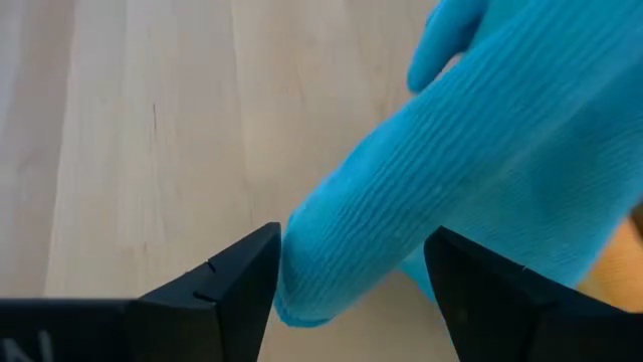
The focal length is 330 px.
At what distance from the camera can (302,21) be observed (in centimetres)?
26.9

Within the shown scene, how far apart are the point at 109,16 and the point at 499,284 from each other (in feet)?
1.184

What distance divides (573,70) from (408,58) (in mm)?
194

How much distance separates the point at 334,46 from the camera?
0.257 meters

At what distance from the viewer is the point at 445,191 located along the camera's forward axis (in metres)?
0.079

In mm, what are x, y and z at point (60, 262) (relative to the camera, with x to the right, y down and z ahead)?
(-175, 52, 214)

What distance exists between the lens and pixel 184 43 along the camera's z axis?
0.270 m

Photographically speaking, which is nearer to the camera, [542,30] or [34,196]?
[542,30]

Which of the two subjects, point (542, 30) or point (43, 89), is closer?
point (542, 30)

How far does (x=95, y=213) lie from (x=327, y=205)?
207 mm

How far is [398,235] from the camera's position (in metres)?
0.086

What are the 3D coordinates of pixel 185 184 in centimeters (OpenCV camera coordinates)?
(-9.7, 0.0, 22.6)

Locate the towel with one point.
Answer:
(442,191)

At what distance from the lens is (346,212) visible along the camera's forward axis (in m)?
0.088

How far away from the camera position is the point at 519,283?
65 millimetres

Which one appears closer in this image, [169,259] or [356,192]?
[356,192]

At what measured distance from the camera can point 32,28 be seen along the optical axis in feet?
0.949

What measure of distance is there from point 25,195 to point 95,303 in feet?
0.900
